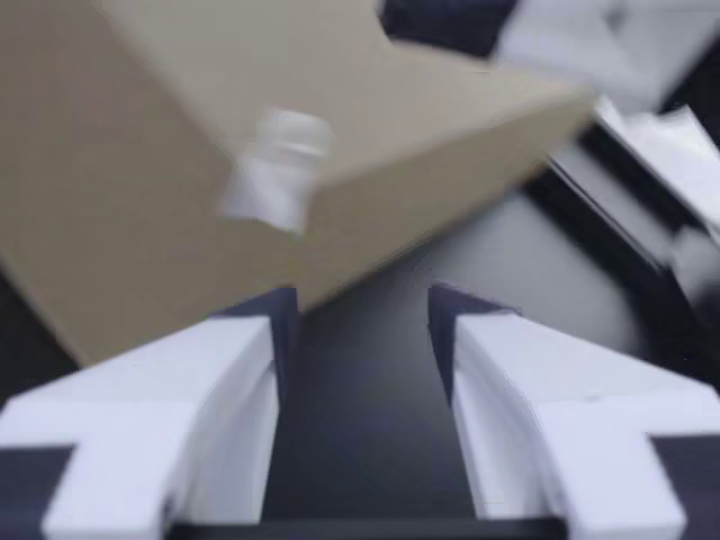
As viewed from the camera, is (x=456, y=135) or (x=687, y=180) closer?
(x=456, y=135)

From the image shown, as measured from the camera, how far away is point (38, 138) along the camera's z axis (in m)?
0.22

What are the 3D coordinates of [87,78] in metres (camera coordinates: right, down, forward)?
(-0.083, -0.053, 0.202)

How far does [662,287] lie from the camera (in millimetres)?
552

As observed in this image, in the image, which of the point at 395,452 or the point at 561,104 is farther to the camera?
the point at 561,104

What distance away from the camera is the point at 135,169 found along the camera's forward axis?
20.8cm

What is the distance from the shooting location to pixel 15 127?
0.23 meters

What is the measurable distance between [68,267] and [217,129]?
93mm

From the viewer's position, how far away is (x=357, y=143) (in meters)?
0.23

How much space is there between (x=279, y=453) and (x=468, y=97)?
168mm

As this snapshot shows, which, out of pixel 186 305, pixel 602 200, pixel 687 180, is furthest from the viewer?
pixel 687 180

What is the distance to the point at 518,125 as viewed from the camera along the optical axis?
0.35m

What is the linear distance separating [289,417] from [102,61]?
0.17m

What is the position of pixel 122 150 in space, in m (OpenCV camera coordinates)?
(-0.075, -0.034, 0.207)

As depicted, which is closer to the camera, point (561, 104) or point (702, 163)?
point (561, 104)

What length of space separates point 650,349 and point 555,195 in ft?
0.48

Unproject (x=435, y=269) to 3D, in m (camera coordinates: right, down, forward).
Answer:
(0.032, 0.002, 0.431)

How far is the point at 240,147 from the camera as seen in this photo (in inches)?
7.45

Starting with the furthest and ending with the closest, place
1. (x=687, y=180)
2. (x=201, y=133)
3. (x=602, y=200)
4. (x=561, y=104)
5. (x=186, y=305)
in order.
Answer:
(x=687, y=180) > (x=602, y=200) > (x=561, y=104) > (x=186, y=305) > (x=201, y=133)

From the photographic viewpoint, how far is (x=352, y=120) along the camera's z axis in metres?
0.24

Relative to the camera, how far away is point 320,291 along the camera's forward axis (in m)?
0.34

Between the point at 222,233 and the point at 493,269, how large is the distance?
0.913 feet

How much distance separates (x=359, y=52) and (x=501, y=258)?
0.24 metres
